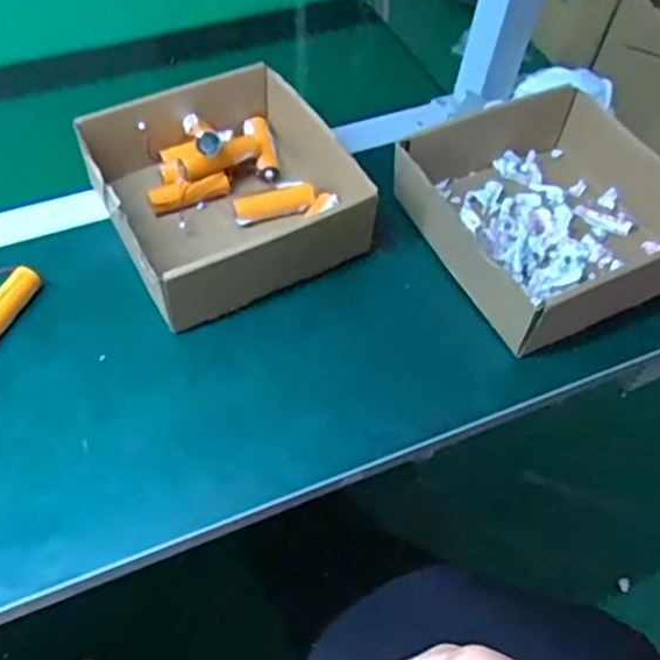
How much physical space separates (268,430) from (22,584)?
0.604 feet

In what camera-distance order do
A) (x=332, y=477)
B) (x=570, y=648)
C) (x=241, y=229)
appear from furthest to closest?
1. (x=570, y=648)
2. (x=241, y=229)
3. (x=332, y=477)

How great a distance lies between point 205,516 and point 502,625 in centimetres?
35.9

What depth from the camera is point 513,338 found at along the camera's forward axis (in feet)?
1.720

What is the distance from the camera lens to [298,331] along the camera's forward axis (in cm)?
54.2

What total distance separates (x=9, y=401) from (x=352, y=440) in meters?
0.252

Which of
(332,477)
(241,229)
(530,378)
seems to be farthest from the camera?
(241,229)

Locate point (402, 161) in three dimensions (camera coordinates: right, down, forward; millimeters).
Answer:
(60, -140, 576)

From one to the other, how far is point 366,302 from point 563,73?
1.044 ft

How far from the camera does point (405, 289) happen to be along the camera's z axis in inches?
22.78

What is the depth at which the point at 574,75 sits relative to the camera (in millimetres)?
676

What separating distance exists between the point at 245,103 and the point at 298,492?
0.378 meters

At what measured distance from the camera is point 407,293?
22.76 inches

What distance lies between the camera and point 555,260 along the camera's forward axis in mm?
584

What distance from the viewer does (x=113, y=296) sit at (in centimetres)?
55.7

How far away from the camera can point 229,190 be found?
61.4cm

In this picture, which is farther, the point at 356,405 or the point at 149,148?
the point at 149,148

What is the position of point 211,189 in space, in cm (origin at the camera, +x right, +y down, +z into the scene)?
(-10.5, -12.5, 61.1)

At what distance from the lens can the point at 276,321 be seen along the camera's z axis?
0.541m

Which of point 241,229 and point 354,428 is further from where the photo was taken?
point 241,229

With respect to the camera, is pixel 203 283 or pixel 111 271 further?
pixel 111 271

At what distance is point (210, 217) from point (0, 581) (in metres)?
0.333

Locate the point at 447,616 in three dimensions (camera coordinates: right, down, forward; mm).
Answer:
(113, 276, 685)
